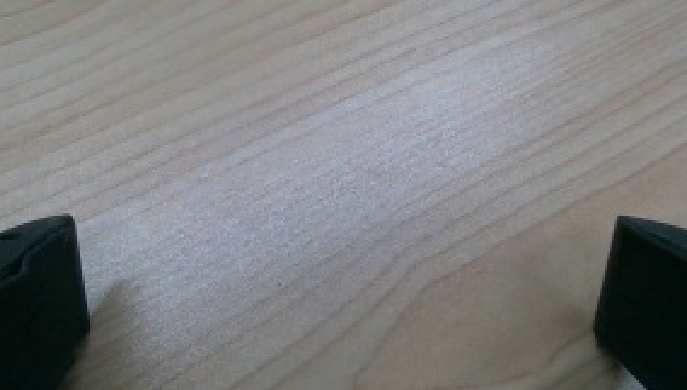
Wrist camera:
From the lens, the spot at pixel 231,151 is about 11.3 centimetres away.
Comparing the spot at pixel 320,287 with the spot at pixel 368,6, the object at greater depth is the spot at pixel 368,6.
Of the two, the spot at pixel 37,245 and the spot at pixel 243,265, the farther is the spot at pixel 243,265.
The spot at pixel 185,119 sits 11.5 centimetres from the camera.
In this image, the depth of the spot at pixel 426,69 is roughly 12.8 centimetres.
